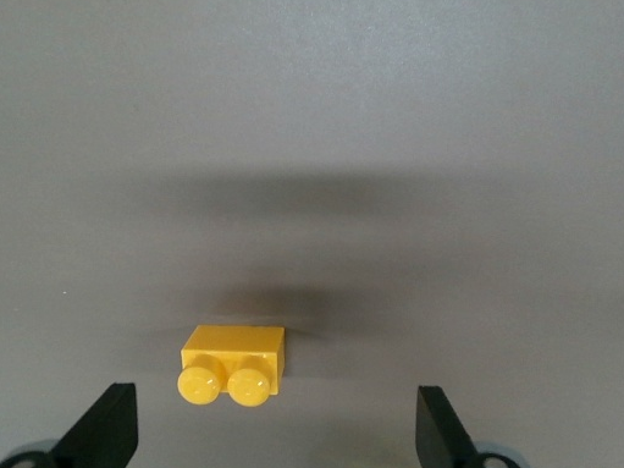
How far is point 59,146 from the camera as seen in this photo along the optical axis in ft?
1.008

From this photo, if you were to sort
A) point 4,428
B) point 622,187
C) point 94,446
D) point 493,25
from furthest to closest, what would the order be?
point 4,428 > point 622,187 > point 493,25 > point 94,446

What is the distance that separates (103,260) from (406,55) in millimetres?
243

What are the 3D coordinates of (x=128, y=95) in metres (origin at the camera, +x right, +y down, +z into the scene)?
(-0.117, -0.088, 0.297)

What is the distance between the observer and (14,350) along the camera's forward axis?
34.9 centimetres

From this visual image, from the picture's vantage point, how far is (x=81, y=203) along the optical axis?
31.7cm

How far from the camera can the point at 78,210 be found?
1.046 feet

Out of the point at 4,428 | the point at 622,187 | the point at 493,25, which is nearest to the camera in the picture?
the point at 493,25

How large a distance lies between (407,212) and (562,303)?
0.407 feet

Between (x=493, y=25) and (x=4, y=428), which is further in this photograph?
(x=4, y=428)

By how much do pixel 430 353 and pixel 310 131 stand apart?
17.5 cm

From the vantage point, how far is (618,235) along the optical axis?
12.09 inches

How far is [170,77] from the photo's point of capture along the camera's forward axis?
29.3cm

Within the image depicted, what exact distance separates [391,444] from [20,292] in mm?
292

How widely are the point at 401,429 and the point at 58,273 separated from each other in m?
0.272

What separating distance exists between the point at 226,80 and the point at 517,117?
0.598 ft

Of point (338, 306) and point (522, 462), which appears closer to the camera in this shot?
point (338, 306)

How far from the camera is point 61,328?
34.3cm

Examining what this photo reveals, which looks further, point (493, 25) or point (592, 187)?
point (592, 187)

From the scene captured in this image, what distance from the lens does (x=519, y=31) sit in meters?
0.277

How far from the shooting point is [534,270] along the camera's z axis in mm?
316

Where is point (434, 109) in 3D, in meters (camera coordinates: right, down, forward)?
(0.076, -0.077, 0.291)

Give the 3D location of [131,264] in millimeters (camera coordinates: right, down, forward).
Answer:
(-125, 21, 328)
